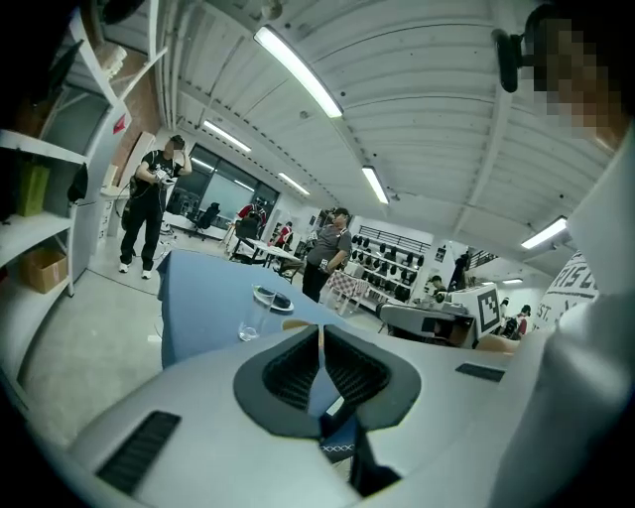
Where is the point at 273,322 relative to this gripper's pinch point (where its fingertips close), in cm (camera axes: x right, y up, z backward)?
(-14.3, -16.2, -30.9)

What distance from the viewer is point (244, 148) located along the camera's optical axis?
280.8cm

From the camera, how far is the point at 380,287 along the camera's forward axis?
3.55 meters

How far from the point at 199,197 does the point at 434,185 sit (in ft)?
19.21

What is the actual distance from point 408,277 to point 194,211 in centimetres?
613.6

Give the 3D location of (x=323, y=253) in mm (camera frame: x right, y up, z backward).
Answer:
(68, -17, -1714)

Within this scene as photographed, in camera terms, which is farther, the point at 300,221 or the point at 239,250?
the point at 300,221

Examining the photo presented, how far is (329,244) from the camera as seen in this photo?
5.573 ft

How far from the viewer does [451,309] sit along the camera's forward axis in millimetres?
166

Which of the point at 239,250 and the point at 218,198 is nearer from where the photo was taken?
the point at 239,250

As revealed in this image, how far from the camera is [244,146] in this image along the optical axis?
2750 millimetres

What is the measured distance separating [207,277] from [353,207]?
4819 millimetres

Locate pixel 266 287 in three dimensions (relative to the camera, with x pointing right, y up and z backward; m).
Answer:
(-0.238, -0.163, -0.660)

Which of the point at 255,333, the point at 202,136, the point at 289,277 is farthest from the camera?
the point at 202,136

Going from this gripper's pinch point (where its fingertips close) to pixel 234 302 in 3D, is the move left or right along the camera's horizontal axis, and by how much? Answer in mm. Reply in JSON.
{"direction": "left", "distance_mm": 274}

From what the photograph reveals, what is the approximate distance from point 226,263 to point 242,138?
3937 millimetres

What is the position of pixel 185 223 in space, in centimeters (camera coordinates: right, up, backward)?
(-385.7, 82.3, -347.2)

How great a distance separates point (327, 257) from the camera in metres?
1.70

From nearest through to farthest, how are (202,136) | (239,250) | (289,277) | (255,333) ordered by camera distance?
(255,333), (239,250), (289,277), (202,136)

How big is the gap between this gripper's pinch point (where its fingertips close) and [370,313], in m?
3.88

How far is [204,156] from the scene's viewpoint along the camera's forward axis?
3396mm

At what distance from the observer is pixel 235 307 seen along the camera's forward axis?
40.8cm

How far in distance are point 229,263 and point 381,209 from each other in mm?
4193

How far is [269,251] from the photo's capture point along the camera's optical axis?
6.683 ft

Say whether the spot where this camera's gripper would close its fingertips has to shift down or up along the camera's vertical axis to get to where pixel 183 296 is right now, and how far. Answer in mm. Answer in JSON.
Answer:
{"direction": "down", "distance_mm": 68}

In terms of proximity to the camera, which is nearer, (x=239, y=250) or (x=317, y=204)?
(x=239, y=250)

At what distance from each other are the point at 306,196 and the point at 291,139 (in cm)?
211.5
